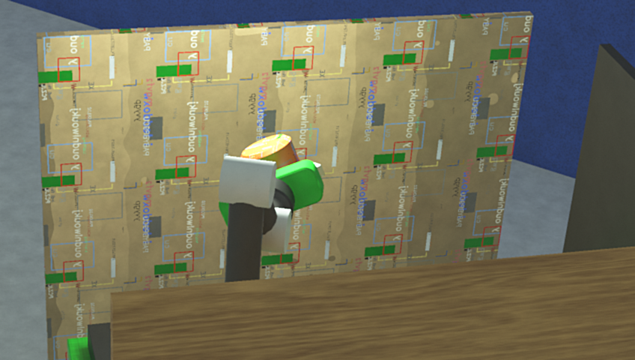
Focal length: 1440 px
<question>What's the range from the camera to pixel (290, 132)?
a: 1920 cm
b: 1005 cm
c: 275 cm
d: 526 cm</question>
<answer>c</answer>
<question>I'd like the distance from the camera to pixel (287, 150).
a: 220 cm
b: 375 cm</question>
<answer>a</answer>
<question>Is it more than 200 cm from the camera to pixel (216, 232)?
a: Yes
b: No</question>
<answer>a</answer>
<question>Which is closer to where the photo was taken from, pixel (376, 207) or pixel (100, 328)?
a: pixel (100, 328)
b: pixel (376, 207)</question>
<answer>a</answer>
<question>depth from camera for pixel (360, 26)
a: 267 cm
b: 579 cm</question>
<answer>a</answer>
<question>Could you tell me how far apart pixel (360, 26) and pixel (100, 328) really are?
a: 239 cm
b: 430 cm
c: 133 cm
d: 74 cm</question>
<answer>d</answer>
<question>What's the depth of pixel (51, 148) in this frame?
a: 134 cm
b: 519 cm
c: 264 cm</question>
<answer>c</answer>
